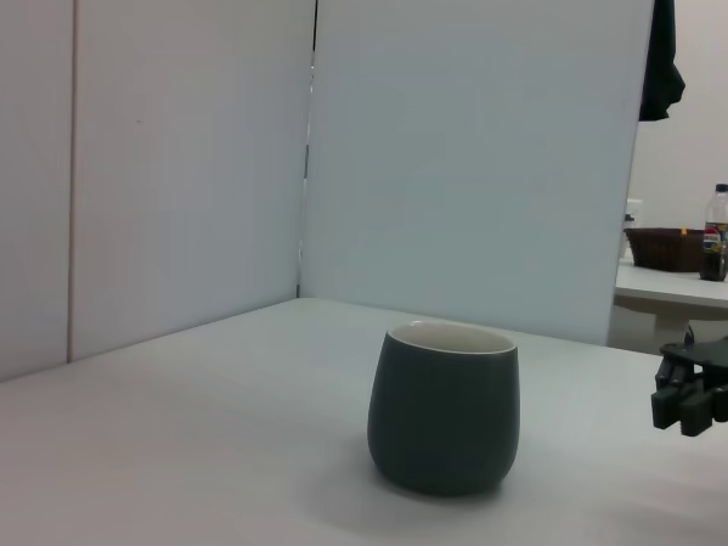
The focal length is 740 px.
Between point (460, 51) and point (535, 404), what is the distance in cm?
46.1

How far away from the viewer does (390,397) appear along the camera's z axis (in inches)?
17.41

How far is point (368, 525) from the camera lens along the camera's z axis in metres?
0.396

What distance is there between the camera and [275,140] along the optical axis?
2.953ft

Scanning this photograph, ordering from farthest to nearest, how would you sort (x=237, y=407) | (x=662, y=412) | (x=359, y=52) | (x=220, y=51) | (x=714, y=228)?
1. (x=714, y=228)
2. (x=359, y=52)
3. (x=220, y=51)
4. (x=237, y=407)
5. (x=662, y=412)

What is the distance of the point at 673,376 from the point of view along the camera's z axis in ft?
1.387

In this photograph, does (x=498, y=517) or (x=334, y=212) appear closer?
(x=498, y=517)

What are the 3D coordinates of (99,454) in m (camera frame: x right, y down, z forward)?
(-0.165, 0.113, 0.465)

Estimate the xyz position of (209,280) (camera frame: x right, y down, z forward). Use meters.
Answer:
(-0.170, 0.008, 0.813)

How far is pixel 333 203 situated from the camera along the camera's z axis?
3.211 feet

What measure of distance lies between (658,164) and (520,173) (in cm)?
201.0

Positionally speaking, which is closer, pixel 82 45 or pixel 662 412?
pixel 662 412

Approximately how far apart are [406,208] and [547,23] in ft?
0.881

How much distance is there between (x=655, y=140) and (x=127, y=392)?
248.3 centimetres

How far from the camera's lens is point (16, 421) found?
511mm

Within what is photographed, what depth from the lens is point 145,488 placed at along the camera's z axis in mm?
423

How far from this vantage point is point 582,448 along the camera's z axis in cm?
52.7

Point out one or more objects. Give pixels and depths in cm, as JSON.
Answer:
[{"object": "bottle", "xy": [716, 232], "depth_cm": 189.0}]
